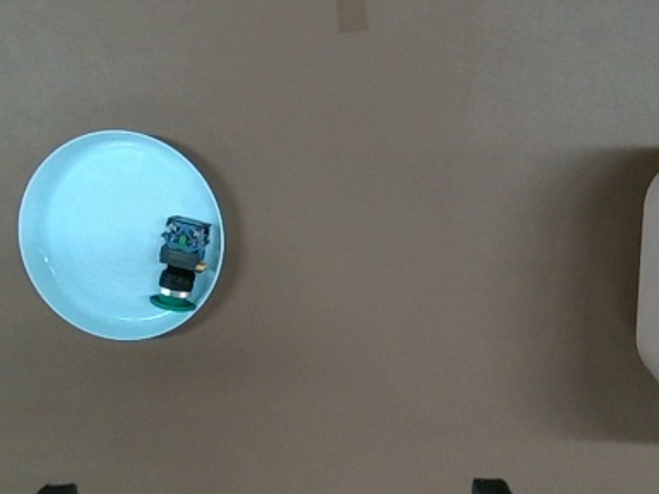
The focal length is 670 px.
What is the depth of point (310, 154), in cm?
56.6
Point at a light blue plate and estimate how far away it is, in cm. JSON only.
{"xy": [101, 197], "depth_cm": 58.7}
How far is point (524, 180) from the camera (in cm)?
55.3
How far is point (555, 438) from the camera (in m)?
0.584
